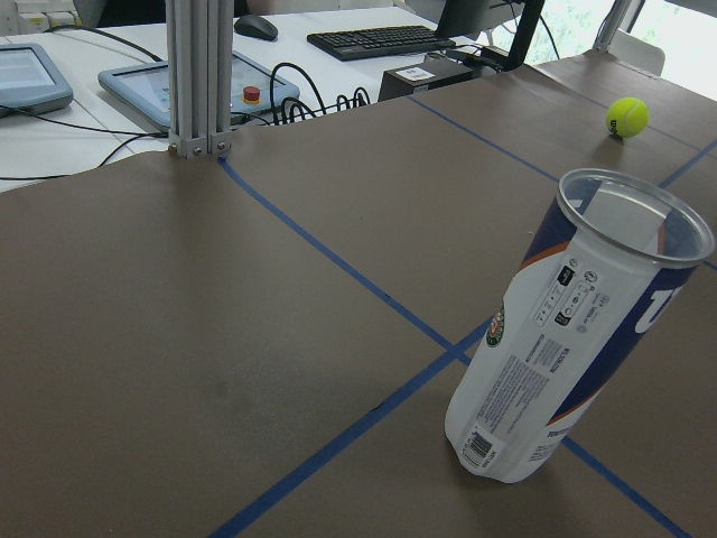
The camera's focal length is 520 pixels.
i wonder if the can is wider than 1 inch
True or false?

True

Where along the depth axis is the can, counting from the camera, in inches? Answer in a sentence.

Along the camera's viewing axis, the can is 9 inches out.

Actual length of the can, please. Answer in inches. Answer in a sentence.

The actual length of the can is close to 8 inches.

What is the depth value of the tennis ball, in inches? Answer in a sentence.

The image puts the tennis ball at a depth of 34 inches.

